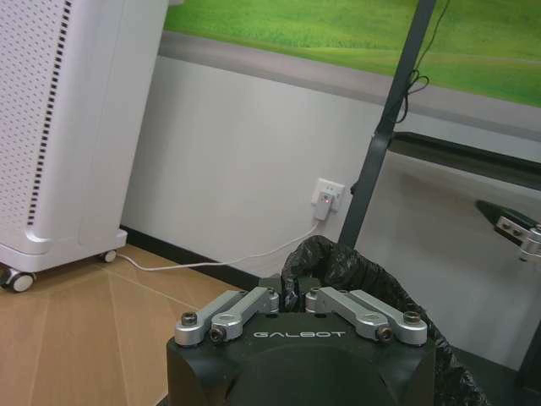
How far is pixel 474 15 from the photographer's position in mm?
897

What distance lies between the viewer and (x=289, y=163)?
3.482 feet

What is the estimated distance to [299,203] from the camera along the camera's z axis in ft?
3.49

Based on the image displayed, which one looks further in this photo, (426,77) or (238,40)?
(238,40)

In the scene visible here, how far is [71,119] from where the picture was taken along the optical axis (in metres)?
0.73

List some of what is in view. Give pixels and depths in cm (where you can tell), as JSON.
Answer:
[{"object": "wall socket", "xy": [325, 197], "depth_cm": 101.4}, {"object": "black bag liner", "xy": [355, 271]}]

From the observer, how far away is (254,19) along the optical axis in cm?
105.2

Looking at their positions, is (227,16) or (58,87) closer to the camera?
(58,87)

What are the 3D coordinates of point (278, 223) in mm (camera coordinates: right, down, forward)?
(24, 48, 1086)

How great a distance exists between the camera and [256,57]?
106.0 centimetres

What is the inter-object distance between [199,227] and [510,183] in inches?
37.33

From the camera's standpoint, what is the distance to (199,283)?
3.570 ft

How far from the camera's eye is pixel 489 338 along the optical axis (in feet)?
3.13

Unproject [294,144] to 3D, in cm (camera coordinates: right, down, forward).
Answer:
(7.4, -20.4, 105.2)

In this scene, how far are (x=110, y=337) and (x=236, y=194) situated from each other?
0.56m

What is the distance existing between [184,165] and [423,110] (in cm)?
77.7

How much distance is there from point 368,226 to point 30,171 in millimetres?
886

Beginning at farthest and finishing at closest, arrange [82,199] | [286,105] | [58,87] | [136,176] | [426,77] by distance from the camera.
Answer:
[136,176]
[286,105]
[426,77]
[82,199]
[58,87]
